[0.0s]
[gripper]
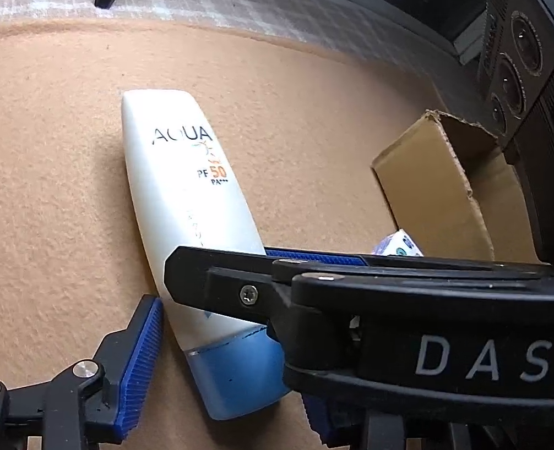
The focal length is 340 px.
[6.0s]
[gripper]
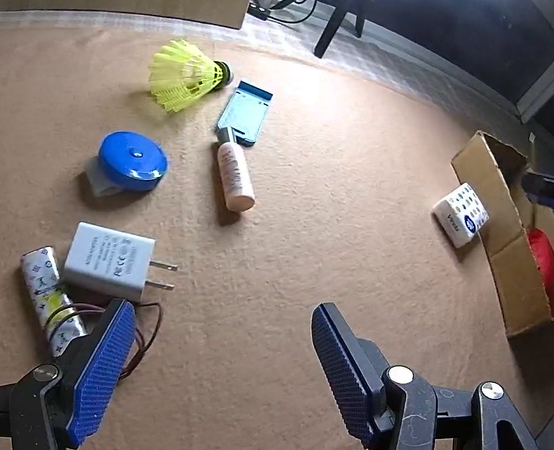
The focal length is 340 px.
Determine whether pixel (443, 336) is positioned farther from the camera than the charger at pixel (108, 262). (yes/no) Yes
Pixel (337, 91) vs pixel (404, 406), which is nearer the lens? Pixel (404, 406)
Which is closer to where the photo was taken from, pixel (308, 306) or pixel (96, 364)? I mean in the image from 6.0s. Pixel (96, 364)
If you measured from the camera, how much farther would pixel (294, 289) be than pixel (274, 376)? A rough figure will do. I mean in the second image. About 38 mm
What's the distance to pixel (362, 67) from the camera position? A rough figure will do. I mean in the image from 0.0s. About 340 mm
